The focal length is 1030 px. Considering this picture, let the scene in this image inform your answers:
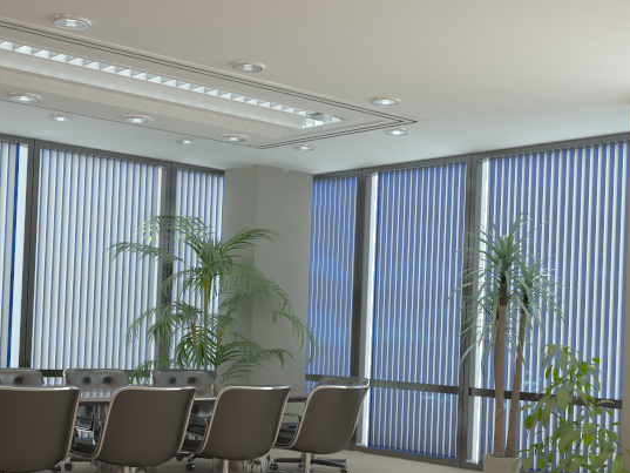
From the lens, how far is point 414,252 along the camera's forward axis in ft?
35.1

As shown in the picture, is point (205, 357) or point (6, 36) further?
point (205, 357)

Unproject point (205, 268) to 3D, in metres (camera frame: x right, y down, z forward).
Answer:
(-1.10, 0.32, 10.38)

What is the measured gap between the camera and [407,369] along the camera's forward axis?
10.7 meters

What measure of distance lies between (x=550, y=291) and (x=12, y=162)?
5302mm

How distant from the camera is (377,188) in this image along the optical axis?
36.9 ft

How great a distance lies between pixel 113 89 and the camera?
755cm

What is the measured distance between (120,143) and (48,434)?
4576 mm

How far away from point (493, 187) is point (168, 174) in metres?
3.51

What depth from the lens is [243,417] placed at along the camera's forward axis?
722cm

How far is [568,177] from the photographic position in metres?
9.39

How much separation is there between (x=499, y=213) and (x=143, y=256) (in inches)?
138

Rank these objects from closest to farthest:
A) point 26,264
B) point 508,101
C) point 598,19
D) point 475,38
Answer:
point 598,19
point 475,38
point 508,101
point 26,264

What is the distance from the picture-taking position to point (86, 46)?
676 cm

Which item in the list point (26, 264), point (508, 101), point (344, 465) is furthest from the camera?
point (26, 264)

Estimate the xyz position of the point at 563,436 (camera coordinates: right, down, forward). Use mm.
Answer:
(1835, 1472, 7573)

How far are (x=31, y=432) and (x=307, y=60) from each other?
298 centimetres

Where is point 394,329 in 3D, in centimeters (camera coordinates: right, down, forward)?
(83, 97, 1079)

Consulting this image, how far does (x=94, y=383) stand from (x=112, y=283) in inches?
79.6

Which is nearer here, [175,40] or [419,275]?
[175,40]

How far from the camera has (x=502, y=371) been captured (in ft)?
28.3

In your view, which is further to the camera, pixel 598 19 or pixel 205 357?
pixel 205 357

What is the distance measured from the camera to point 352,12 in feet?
19.4
